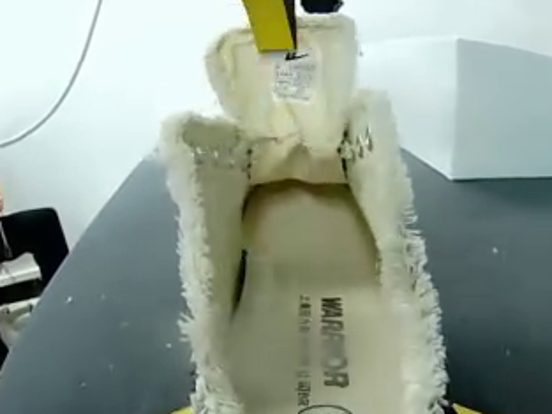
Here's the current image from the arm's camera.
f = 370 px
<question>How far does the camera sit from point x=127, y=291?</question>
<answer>0.220 m.</answer>
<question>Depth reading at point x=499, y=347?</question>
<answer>0.138 m.</answer>
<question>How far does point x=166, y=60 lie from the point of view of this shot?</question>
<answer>1.335 m.</answer>
